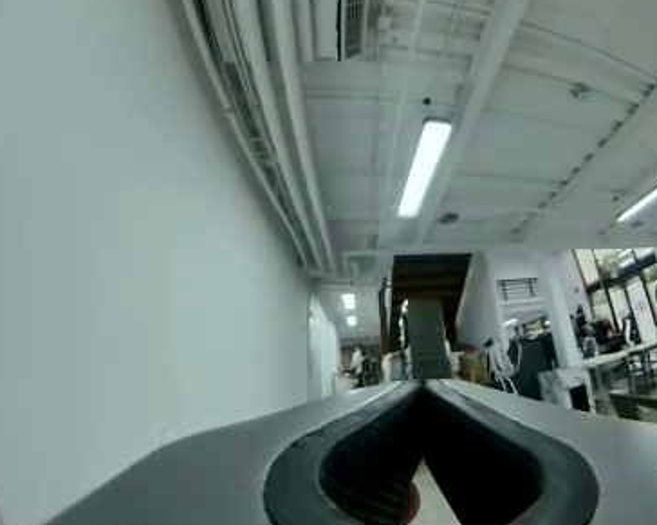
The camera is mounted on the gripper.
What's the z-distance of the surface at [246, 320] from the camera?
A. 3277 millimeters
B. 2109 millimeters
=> B. 2109 millimeters
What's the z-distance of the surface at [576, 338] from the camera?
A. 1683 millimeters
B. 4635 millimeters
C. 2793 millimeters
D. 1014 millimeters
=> C. 2793 millimeters
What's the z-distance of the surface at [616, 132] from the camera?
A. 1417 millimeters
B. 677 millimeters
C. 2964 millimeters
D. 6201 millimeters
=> A. 1417 millimeters
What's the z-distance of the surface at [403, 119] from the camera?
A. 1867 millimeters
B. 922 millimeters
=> A. 1867 millimeters
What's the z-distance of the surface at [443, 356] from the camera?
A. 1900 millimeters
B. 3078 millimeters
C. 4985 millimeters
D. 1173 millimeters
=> B. 3078 millimeters
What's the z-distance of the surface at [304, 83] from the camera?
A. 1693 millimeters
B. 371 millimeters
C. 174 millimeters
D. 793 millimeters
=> A. 1693 millimeters
